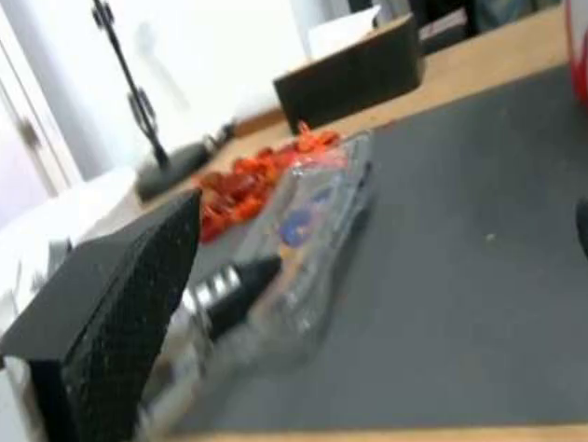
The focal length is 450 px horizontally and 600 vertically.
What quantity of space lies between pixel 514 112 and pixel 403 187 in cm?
13.5

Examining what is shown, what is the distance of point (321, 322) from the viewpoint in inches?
13.85

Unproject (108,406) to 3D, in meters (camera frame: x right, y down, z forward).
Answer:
(-0.033, 0.025, 0.087)

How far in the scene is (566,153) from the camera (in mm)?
348

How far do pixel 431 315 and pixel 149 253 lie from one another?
0.234m

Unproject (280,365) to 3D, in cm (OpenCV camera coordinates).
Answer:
(-0.9, 7.9, 34.0)

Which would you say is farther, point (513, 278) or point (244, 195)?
point (244, 195)

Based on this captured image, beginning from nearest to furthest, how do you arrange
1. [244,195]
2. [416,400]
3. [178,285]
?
[178,285]
[416,400]
[244,195]

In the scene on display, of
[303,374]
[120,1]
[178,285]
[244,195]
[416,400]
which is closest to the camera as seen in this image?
[178,285]

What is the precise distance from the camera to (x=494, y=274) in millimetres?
291

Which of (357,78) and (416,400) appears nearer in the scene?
(416,400)

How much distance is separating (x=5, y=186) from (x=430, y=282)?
40.06 inches

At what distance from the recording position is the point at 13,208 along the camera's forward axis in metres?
1.055

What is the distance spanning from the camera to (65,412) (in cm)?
7.7

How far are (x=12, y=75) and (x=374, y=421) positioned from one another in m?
1.056

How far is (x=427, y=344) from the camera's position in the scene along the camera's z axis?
27.9 centimetres

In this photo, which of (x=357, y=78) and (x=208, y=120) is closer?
(x=357, y=78)

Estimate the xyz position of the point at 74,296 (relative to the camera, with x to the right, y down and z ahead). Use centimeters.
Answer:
(-4.0, 1.0, 8.9)

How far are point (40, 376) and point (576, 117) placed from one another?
1.423 feet

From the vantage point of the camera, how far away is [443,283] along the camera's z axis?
31.2 cm

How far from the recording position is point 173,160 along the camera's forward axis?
3.124ft

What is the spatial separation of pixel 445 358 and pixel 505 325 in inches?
1.49

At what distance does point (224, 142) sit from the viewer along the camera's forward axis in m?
1.006
